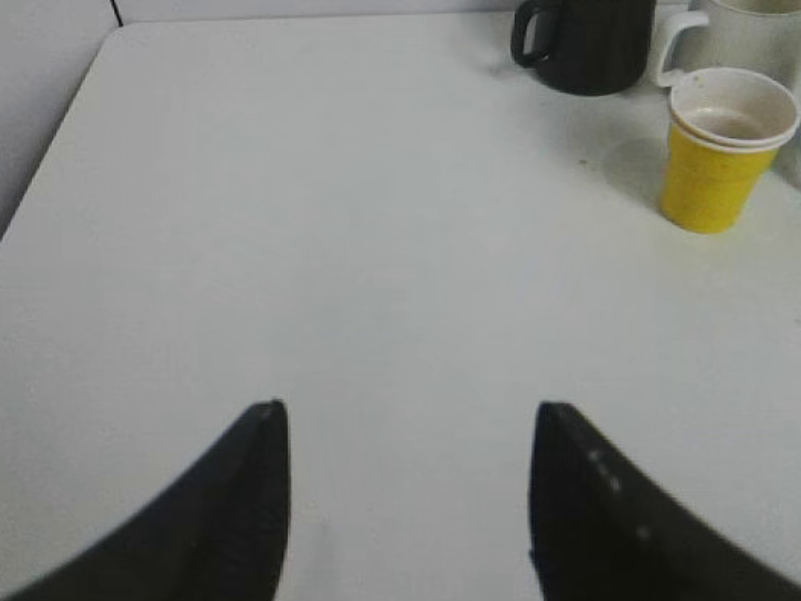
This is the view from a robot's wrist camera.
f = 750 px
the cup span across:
6.6 cm
